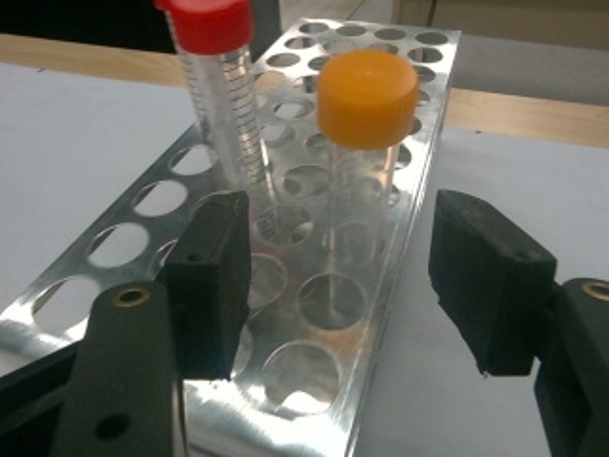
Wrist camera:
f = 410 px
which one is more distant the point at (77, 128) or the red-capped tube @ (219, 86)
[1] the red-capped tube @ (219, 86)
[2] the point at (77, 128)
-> [2] the point at (77, 128)
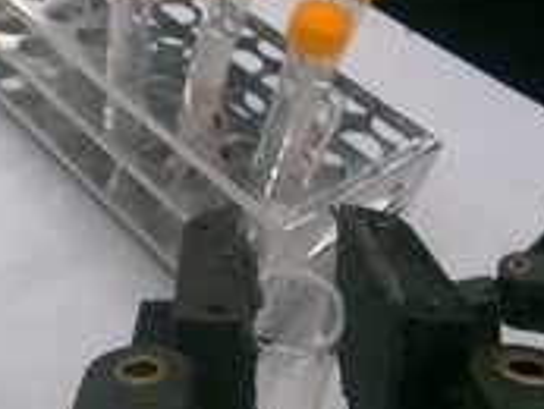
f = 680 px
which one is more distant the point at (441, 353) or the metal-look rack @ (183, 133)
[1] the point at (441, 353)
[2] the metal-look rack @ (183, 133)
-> [2] the metal-look rack @ (183, 133)
